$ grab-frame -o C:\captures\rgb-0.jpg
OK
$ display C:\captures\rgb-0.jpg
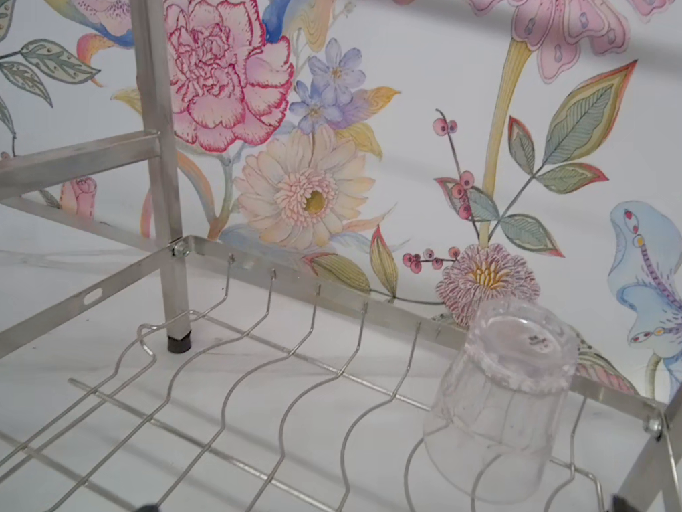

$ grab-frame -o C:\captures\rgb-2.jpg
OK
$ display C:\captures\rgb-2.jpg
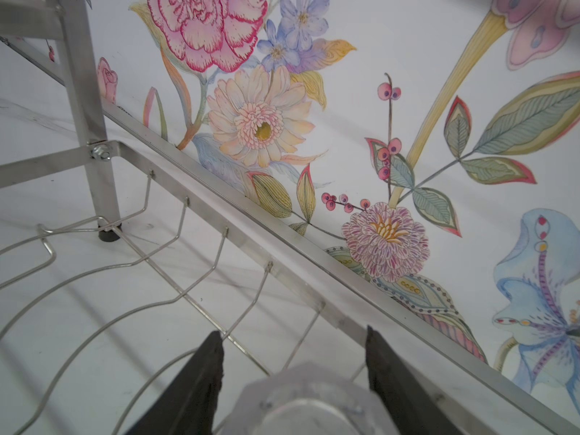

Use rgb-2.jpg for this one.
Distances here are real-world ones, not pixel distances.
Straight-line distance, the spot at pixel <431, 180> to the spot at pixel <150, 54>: 36.2 cm.
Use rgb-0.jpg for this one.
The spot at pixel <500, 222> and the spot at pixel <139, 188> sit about 37.3 cm from each other.
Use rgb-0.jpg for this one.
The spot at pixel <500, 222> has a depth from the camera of 38.3 cm.
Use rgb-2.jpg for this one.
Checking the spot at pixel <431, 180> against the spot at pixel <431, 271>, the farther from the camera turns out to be the spot at pixel <431, 271>.
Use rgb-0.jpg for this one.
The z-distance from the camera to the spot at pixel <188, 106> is 44.8 cm.
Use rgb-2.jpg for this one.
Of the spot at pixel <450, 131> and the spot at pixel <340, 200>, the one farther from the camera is the spot at pixel <340, 200>.
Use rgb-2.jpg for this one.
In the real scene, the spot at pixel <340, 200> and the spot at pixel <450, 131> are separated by 11.8 cm, point to point.
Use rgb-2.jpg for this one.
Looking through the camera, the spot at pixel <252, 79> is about 26.1 cm away.
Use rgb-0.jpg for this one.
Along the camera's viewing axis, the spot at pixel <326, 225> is 43.9 cm out.
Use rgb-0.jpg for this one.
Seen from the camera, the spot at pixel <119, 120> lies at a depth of 47.9 cm.
